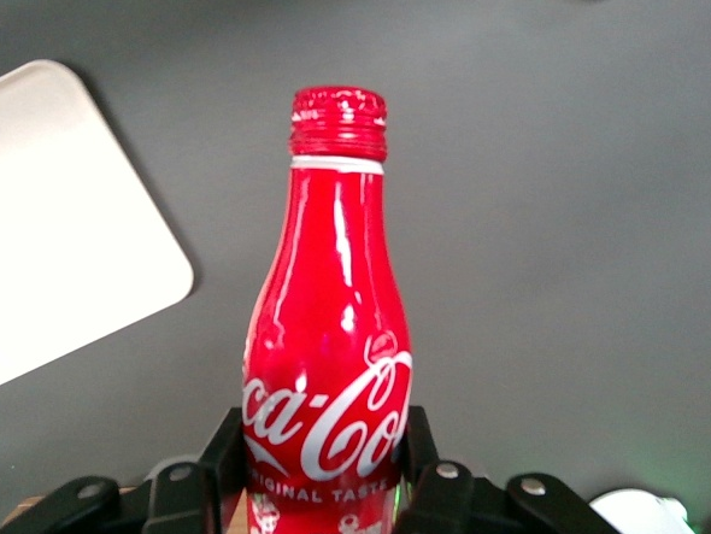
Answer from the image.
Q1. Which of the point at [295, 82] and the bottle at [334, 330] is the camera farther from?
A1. The point at [295, 82]

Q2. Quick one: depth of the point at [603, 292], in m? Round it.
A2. About 0.56 metres

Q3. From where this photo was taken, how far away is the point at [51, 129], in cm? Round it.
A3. About 45 centimetres

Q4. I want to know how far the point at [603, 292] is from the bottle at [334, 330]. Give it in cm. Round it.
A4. About 54 centimetres

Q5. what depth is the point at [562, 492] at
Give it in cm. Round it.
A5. About 10 centimetres

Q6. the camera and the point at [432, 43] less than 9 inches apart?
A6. No

